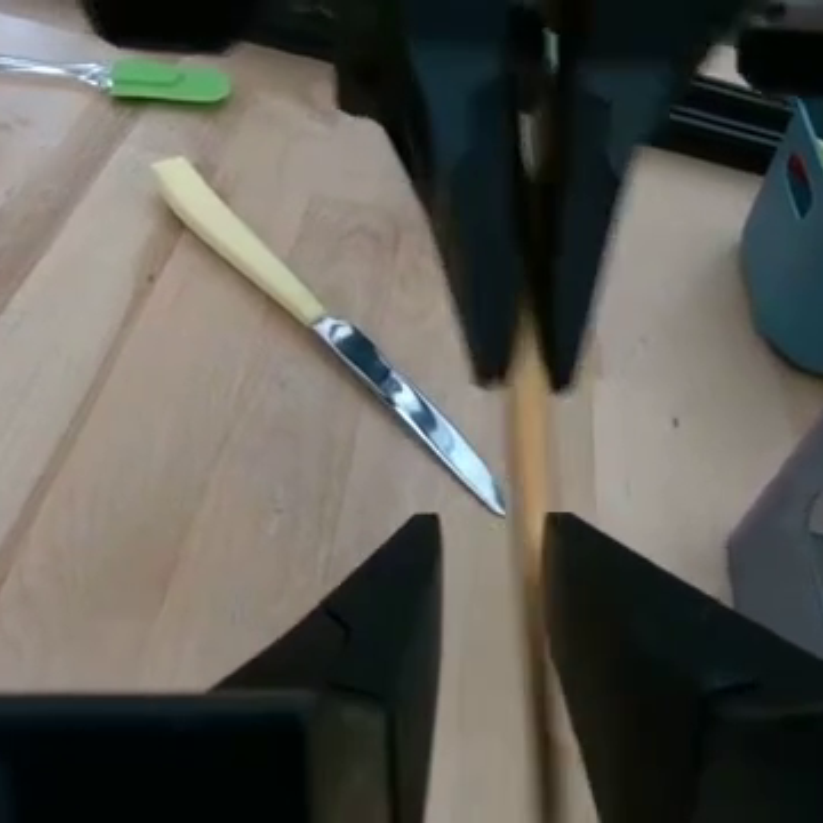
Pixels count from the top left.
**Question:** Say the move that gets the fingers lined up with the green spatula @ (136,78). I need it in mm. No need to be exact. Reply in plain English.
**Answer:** You'd go 156 mm left and 85 mm up.

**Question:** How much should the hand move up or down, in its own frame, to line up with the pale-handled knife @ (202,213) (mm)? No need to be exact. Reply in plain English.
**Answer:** About 25 mm up.

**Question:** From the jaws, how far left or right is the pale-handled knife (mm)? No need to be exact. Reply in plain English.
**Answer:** That's 104 mm left.

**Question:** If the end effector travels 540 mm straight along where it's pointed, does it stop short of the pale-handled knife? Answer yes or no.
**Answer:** no

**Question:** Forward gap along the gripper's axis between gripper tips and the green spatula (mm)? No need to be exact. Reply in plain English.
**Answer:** Estimated 319 mm.

